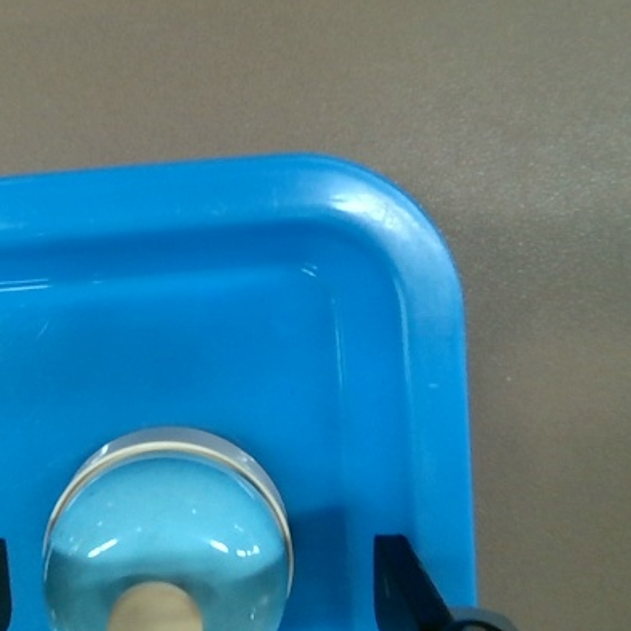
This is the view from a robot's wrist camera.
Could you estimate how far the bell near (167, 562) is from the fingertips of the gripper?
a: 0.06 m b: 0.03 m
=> b
